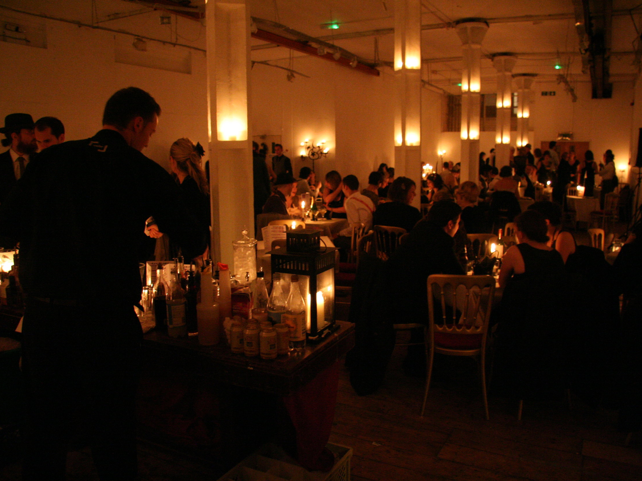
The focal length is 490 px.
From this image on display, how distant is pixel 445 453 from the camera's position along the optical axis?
271cm

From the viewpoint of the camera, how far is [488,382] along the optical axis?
3492 millimetres

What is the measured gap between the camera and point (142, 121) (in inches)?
76.3

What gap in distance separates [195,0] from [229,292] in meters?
7.41

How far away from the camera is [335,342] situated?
2.17 m

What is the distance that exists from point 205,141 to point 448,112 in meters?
14.6

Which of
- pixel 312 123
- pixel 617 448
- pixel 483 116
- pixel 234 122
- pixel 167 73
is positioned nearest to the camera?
pixel 617 448

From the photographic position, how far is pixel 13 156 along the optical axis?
4.28 meters

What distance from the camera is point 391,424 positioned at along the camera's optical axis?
9.93 feet

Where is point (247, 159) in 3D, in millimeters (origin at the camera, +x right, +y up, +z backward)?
(-561, 615, -3749)

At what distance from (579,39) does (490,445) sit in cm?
899

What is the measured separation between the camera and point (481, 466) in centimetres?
259

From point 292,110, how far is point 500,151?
5.95 meters

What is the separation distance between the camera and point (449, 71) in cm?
1560

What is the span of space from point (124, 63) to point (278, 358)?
7421 millimetres

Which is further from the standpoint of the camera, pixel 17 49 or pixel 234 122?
pixel 17 49

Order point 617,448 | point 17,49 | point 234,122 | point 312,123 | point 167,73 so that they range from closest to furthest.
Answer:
point 617,448
point 234,122
point 17,49
point 167,73
point 312,123

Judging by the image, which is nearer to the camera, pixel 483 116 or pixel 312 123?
pixel 312 123

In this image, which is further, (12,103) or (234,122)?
(12,103)

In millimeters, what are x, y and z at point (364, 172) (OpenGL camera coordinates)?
(1263, 1952, -14062)

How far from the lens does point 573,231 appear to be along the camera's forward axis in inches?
391

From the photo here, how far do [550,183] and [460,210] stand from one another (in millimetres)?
9792

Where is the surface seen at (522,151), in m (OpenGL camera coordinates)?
(5.74, 2.53, -13.81)
